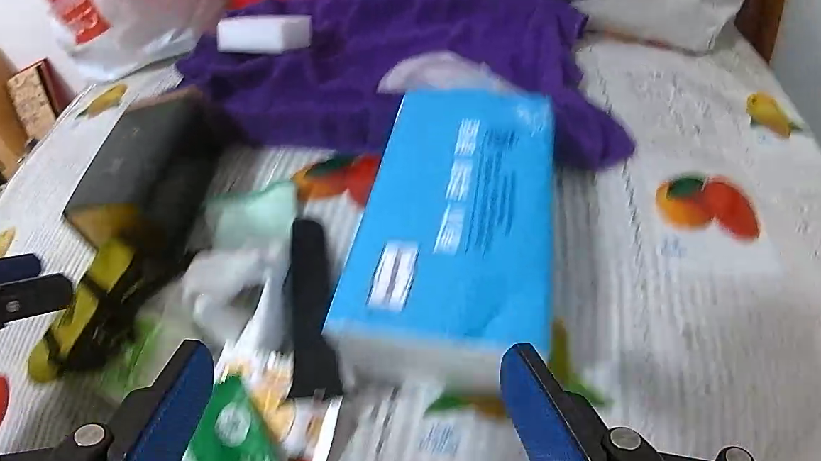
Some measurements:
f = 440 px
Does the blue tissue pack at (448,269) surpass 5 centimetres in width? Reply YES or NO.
YES

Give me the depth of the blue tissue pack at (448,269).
Maybe 167 millimetres.

